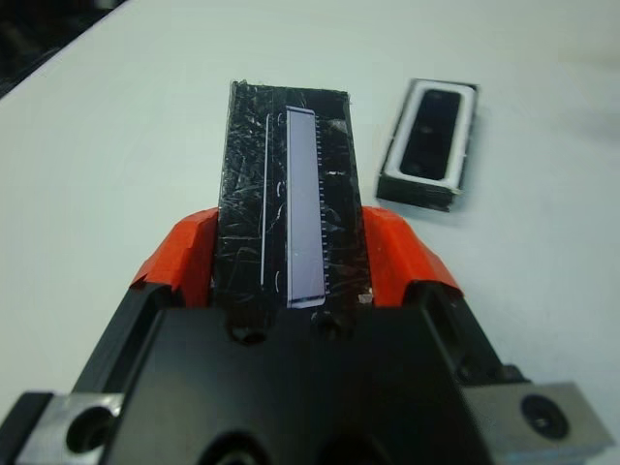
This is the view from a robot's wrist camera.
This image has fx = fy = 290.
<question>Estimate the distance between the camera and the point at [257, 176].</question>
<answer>12.0 cm</answer>
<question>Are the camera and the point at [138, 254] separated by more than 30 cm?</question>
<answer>nope</answer>
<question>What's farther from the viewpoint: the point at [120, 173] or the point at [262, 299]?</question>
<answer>the point at [120, 173]</answer>
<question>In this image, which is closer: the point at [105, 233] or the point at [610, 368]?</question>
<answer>the point at [610, 368]</answer>
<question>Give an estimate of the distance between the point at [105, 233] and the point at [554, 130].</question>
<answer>36.7 cm</answer>
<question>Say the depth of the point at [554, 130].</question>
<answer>22.6 cm</answer>
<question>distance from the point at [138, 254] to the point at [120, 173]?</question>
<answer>9.8 cm</answer>
